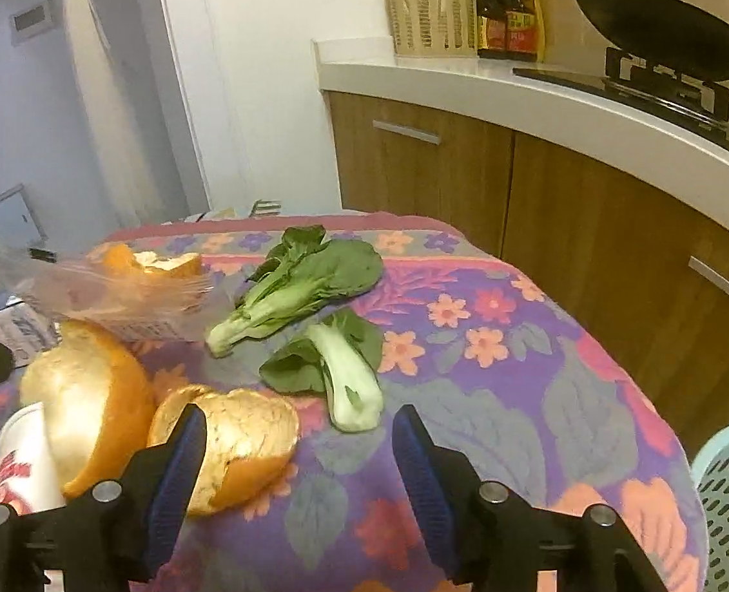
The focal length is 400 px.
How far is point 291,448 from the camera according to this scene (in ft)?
0.46

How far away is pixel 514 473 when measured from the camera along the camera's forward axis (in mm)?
153

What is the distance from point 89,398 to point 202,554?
0.08 meters

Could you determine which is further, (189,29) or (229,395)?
(189,29)

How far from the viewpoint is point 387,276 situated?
271 millimetres

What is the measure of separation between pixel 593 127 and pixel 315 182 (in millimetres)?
547

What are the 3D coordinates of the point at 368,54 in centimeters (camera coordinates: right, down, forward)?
(2.4, -45.5, 65.2)

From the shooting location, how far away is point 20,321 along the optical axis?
19.6 centimetres

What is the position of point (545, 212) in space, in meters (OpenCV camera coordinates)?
(0.206, -0.094, 0.408)

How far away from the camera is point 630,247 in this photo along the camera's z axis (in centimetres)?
32.6

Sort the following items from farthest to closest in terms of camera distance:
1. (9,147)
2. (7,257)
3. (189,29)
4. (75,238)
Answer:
(75,238), (9,147), (189,29), (7,257)

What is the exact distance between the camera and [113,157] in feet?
2.49

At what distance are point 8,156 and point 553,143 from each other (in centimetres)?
212.7

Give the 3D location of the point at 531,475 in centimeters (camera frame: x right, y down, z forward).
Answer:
(7.6, 7.6, 15.1)

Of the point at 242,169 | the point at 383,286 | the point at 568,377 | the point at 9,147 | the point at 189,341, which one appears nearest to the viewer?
the point at 568,377

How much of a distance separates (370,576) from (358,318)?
13.9 cm

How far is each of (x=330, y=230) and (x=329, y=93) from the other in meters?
0.46

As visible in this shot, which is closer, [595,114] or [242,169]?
[595,114]

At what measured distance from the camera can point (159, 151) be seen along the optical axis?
83.7cm

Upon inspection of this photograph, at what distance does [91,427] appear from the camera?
12.1 centimetres

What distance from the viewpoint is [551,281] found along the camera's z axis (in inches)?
17.25

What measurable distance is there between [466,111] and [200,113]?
40.5 cm
